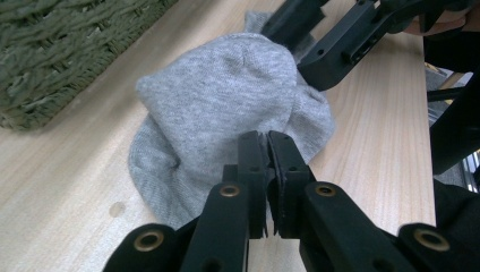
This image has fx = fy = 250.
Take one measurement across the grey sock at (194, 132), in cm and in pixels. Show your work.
True size ≈ 8.1 cm
Edge pixels: (129, 166), (301, 79)
Size in pixels = √((301 − 129)² + (166 − 79)²) = 193 px
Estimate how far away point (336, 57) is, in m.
0.113
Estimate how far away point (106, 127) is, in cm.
12.0
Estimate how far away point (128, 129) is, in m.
0.122
